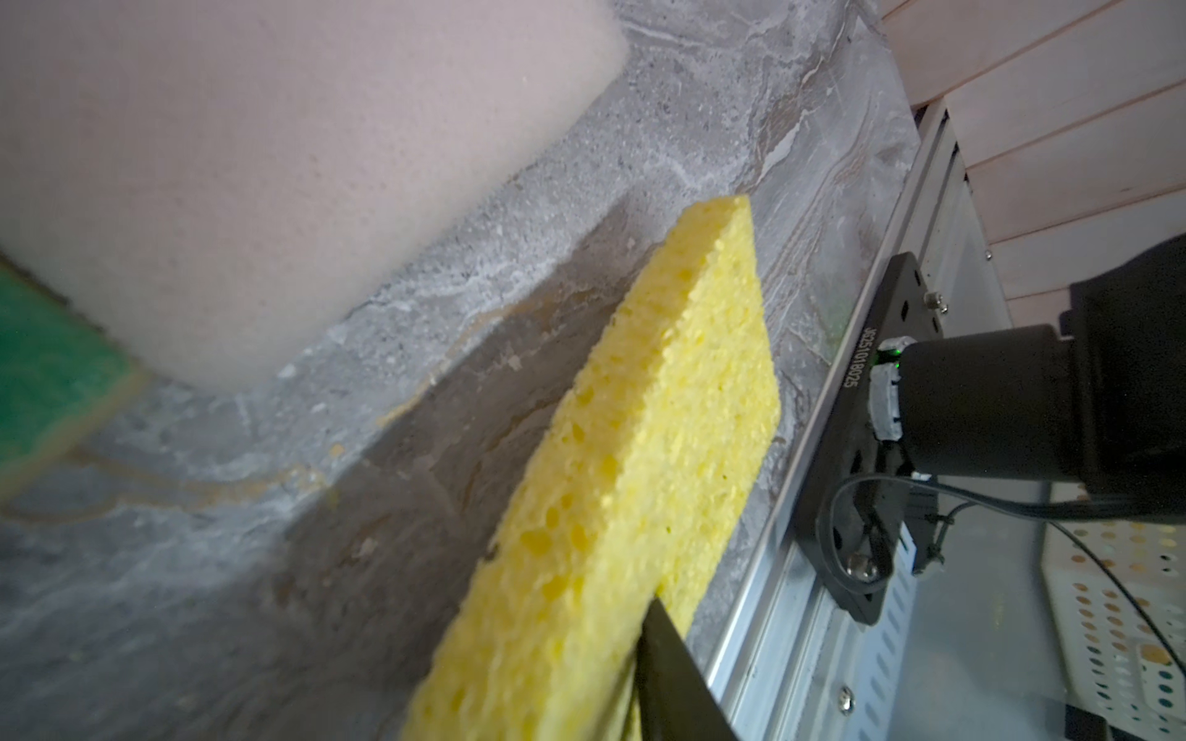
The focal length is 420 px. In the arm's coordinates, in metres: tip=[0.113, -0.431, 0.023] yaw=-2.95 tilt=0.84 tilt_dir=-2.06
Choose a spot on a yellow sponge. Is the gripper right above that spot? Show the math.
Yellow sponge: pixel (641, 436)
Going straight down, the gripper lands at: (558, 600)
Offset right in the image: about -0.010 m, after correcting for the viewing angle (in raw pixels, the point is right of the landing spot)
Offset up in the image: about 0.037 m
Image right, in the arm's axes = (cos(yaw), sin(yaw)) = (cos(-2.95), sin(-2.95)) = (-0.982, -0.190)
Image up, in the arm's axes = (-sin(yaw), cos(yaw)) = (0.190, -0.982)
Move = offset right * image right + offset up * image up = -0.010 * (-0.982, -0.190) + 0.037 * (0.190, -0.982) = (0.017, -0.034) m
New position = tip + move = (0.113, -0.431) + (0.017, -0.034) = (0.130, -0.465) m
Distance to move = sqrt(0.017^2 + (-0.034)^2) = 0.038 m
Lined up (within 0.02 m)? 0.038 >= 0.02, so no
